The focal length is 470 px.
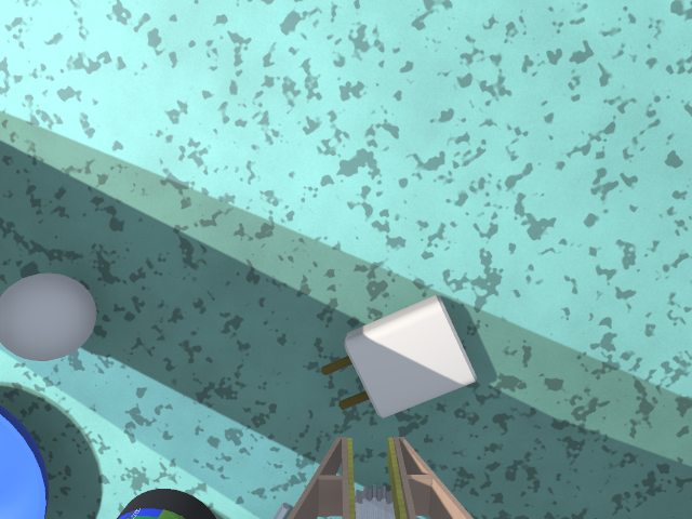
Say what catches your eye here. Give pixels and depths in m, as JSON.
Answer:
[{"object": "plug", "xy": [406, 358], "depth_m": 0.208}, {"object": "ball", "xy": [45, 317], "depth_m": 0.199}]

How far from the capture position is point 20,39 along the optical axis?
214 millimetres

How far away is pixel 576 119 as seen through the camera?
20.1cm

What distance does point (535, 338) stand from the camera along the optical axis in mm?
220

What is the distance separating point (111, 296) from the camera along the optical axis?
23.3cm

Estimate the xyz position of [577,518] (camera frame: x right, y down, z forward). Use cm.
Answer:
(11.5, 12.9, 23.4)

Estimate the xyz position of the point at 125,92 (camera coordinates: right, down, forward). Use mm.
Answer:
(-100, -76, 215)

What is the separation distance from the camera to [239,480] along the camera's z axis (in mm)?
246

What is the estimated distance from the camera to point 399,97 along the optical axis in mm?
206

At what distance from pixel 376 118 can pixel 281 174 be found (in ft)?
0.16

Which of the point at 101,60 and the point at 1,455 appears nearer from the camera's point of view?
the point at 101,60

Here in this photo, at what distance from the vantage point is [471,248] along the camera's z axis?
21.5cm

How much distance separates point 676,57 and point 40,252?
0.982 ft

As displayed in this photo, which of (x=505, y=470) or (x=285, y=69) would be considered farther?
(x=505, y=470)

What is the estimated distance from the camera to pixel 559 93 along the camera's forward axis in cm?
20.0

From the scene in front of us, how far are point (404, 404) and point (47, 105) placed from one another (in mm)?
215

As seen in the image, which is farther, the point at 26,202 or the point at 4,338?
the point at 26,202

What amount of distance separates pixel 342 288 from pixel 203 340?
74 millimetres
